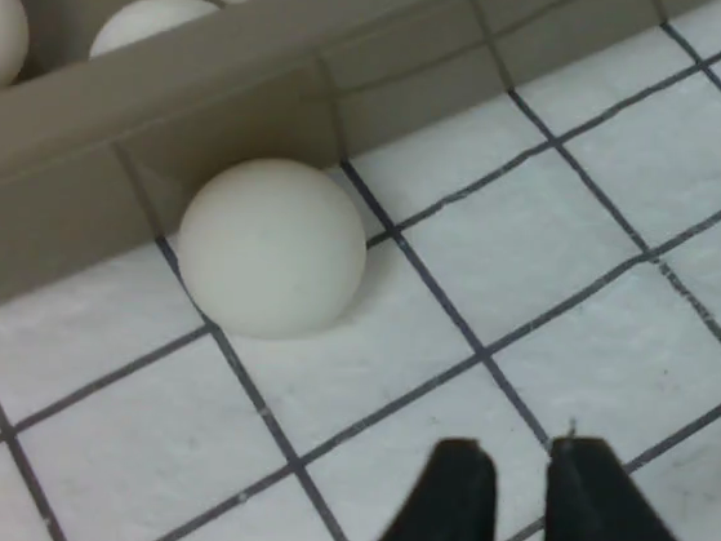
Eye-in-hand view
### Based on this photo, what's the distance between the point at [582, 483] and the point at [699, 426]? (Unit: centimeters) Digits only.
15.9

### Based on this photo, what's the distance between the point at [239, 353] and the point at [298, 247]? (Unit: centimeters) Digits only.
3.4

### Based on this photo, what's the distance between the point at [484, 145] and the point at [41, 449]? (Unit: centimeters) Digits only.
12.4

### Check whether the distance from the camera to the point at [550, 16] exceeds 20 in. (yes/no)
no

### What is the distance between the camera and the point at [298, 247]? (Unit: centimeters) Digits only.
24.8

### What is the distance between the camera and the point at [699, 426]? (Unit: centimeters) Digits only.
25.0

